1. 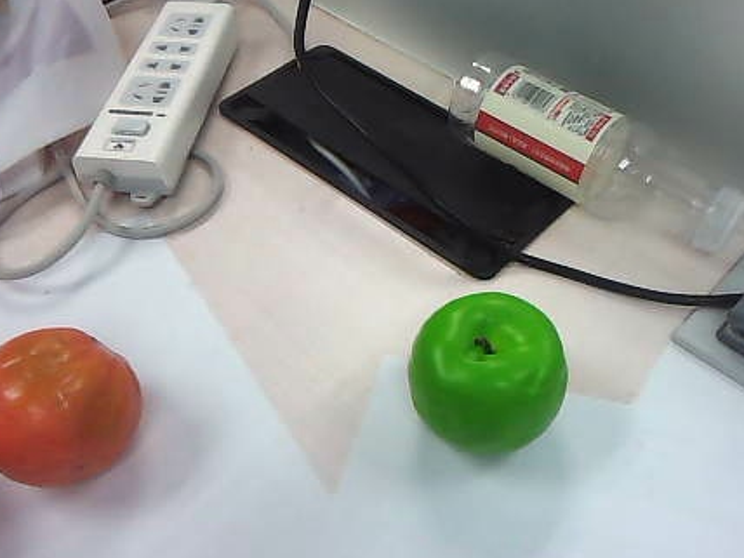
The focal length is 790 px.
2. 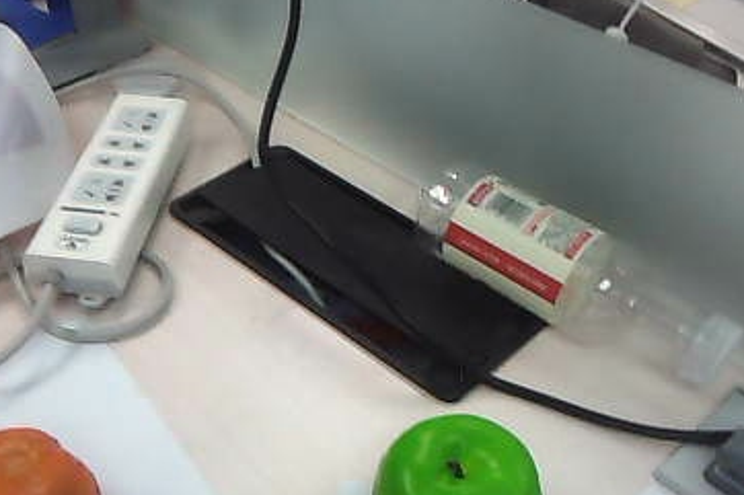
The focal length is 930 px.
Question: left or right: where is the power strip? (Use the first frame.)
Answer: left

